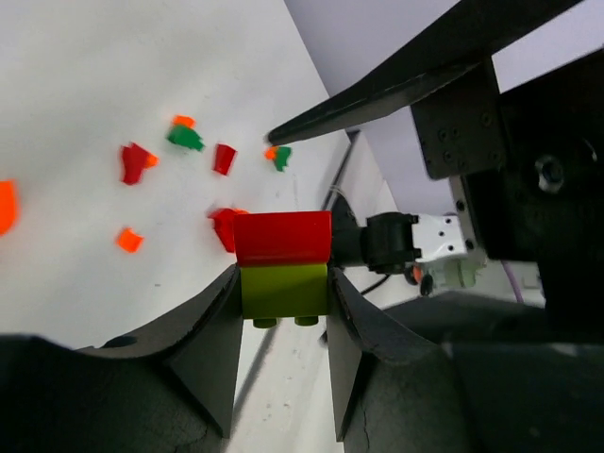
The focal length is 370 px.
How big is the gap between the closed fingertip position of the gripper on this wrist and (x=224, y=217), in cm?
26.0

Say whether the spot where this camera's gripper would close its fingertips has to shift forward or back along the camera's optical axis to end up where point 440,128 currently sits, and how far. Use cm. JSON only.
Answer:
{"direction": "forward", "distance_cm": 2.1}

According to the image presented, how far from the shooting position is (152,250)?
1.117 feet

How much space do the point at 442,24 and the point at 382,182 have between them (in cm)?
71.8

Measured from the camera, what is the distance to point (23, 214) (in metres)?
0.258

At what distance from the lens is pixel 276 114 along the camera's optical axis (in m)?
0.533

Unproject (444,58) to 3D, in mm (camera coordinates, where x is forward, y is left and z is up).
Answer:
(123, -48, 57)

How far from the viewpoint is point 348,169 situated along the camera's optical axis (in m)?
0.692

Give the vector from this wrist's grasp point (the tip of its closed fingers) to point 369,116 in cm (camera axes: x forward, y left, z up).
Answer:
(1.2, -3.6, 6.7)

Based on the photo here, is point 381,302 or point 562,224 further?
point 381,302

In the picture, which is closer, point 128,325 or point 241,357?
point 128,325

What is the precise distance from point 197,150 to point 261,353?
0.816 ft

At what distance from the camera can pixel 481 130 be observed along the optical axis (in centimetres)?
15.1

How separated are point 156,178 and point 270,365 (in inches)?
10.15

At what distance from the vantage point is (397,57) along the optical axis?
5.14 inches

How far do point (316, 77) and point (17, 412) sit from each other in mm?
679

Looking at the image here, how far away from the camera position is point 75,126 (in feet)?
0.965

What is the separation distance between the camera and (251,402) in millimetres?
417

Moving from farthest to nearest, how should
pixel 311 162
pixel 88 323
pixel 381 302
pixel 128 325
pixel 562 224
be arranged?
pixel 381 302 → pixel 311 162 → pixel 128 325 → pixel 88 323 → pixel 562 224

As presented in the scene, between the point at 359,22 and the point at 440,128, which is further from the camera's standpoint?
the point at 359,22

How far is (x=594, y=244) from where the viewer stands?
0.126m

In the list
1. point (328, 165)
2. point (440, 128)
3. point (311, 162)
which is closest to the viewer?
point (440, 128)

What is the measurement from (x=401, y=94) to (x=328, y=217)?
59 millimetres

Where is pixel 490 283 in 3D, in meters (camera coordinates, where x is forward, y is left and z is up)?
(1.103, -0.570, -0.165)

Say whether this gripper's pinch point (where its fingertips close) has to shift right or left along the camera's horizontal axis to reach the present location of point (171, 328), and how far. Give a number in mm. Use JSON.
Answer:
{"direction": "left", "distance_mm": 23}

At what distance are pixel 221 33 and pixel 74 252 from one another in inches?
12.56

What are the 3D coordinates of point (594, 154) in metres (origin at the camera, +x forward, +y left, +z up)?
(0.129, -0.104, 0.026)
